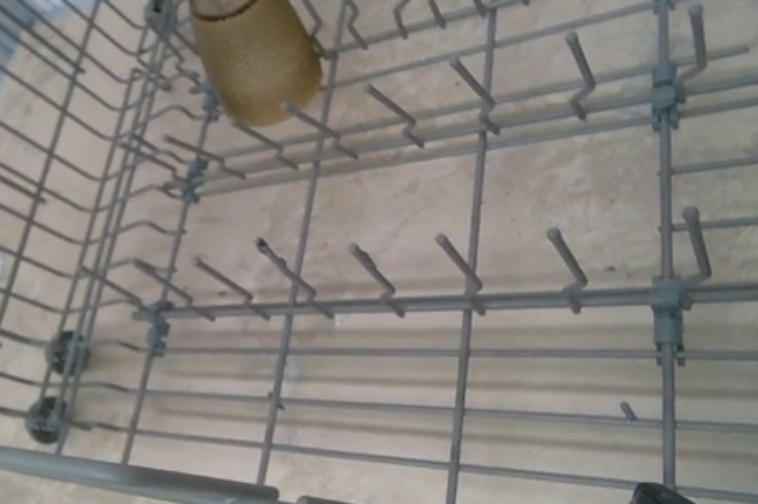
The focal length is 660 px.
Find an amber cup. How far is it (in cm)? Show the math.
Location: (254, 40)
Edge pixels: (204, 70), (298, 14)
Size in pixels = √((298 - 204)² + (70 - 14)²) = 109 px
Real size ≈ 6.7 cm
Depth = focal length · real size / size in pixels = 660 · 6.7 / 109 = 40.6 cm
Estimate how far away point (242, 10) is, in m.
0.37
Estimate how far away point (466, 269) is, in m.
0.36
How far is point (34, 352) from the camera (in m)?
0.57
